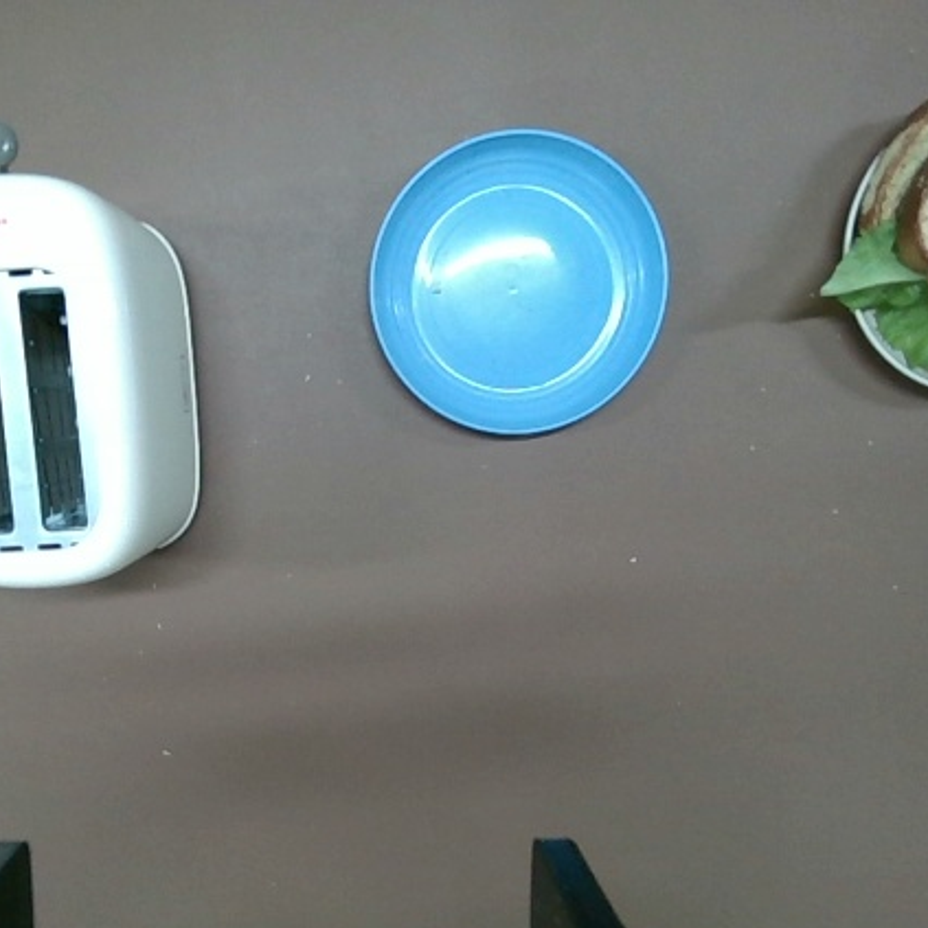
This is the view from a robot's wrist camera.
> Not the length, the width: how wide is the blue plate?
7.8 inches
> Seen from the camera, which is farther off, the blue plate or the white toaster?
The blue plate
